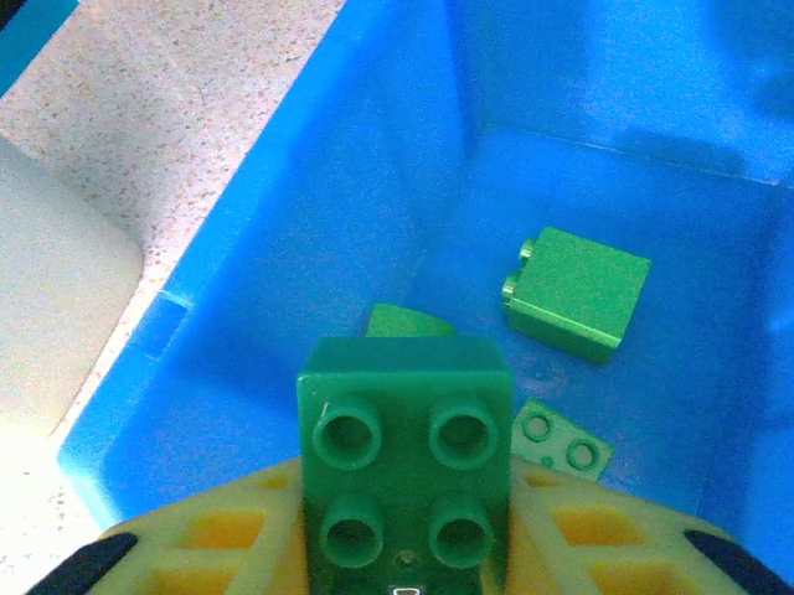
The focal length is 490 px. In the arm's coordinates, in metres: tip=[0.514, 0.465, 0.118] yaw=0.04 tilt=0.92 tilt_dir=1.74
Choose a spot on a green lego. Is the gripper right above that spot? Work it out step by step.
Green lego: at (572, 296)
Spot straight below the gripper: (406, 482)
Offset right in the image ~ 0.048 m
Offset up in the image ~ 0.063 m
Image right, in the arm's axes = (cos(yaw), sin(yaw)) = (cos(0.04), sin(0.04)) = (0.999, 0.040)
Image up, in the arm's axes = (-sin(yaw), cos(yaw)) = (-0.040, 0.999)
Move = offset right * image right + offset up * image up = 0.048 * (0.999, 0.040) + 0.063 * (-0.040, 0.999) = (0.045, 0.065) m
New position = tip + move = (0.514, 0.465) + (0.045, 0.065) = (0.559, 0.530) m
Length of the move = sqrt(0.045**2 + 0.065**2) = 0.079 m
Lined up (within 0.02 m)? 0.079 >= 0.02, so no
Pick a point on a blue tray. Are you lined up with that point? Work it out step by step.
Blue tray: at (448, 129)
Spot straight below the gripper: (406, 482)
Offset right in the image ~ 0.011 m
Offset up in the image ~ 0.134 m
Image right, in the arm's axes = (cos(yaw), sin(yaw)) = (cos(0.04), sin(0.04)) = (0.999, 0.040)
Image up, in the arm's axes = (-sin(yaw), cos(yaw)) = (-0.040, 0.999)
Move = offset right * image right + offset up * image up = 0.011 * (0.999, 0.040) + 0.134 * (-0.040, 0.999) = (0.006, 0.134) m
New position = tip + move = (0.514, 0.465) + (0.006, 0.134) = (0.520, 0.599) m
Length of the move = sqrt(0.006**2 + 0.134**2) = 0.134 m
Lined up (within 0.02 m)? 0.134 >= 0.02, so no
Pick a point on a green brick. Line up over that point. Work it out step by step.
Green brick: at (390, 321)
Spot straight below the gripper: (406, 482)
Offset right in the image ~ -0.016 m
Offset up in the image ~ 0.060 m
Image right, in the arm's axes = (cos(yaw), sin(yaw)) = (cos(0.04), sin(0.04)) = (0.999, 0.040)
Image up, in the arm's axes = (-sin(yaw), cos(yaw)) = (-0.040, 0.999)
Move = offset right * image right + offset up * image up = -0.016 * (0.999, 0.040) + 0.060 * (-0.040, 0.999) = (-0.018, 0.059) m
New position = tip + move = (0.514, 0.465) + (-0.018, 0.059) = (0.496, 0.524) m
Length of the move = sqrt((-0.018)**2 + 0.059**2) = 0.062 m
Lined up already (within 0.02 m)? 0.062 >= 0.02, so no
